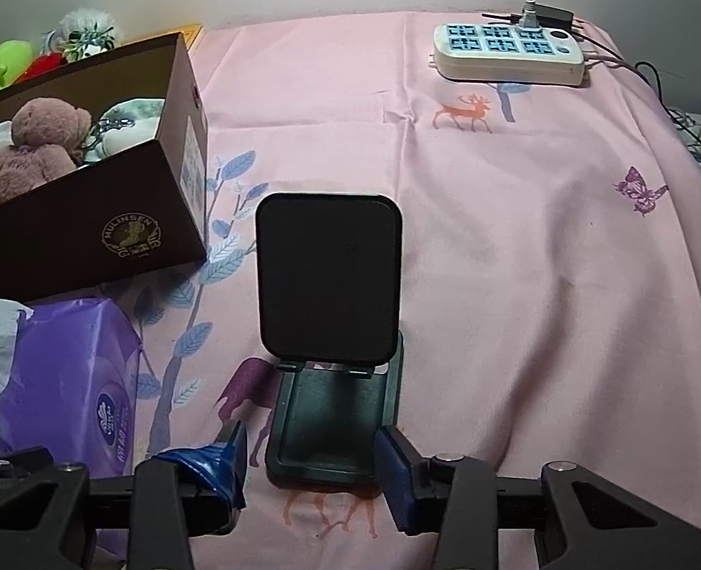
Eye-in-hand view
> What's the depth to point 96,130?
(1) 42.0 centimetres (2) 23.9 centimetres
1
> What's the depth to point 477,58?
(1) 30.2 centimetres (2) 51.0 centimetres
2
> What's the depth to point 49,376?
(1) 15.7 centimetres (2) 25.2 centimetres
2
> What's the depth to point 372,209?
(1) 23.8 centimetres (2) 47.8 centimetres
1
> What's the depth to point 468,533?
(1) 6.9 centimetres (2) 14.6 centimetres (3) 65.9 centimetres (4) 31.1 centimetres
1
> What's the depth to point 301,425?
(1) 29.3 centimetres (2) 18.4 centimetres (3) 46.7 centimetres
1
